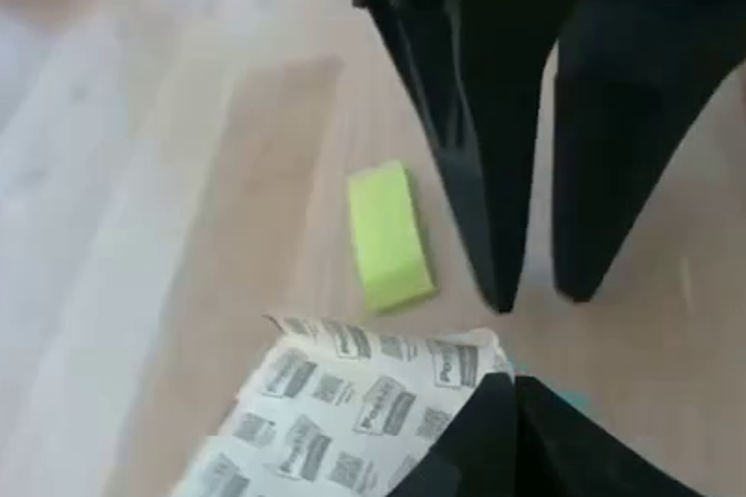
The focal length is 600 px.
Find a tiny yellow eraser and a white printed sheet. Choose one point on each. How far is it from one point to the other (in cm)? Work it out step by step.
Tiny yellow eraser: pixel (390, 240), depth ≈ 18.4 cm
White printed sheet: pixel (464, 373), depth ≈ 15.0 cm
Gap across the image ≈ 4.3 cm
Depth gap = 18.4 - 15.0 = 3.4 cm
Straight-line distance = √(gap across the image² + depth gap²) = √(4.3² + 3.4²) = 5.5 cm
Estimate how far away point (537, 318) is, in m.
0.16
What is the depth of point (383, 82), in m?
0.23
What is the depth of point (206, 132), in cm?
24.5
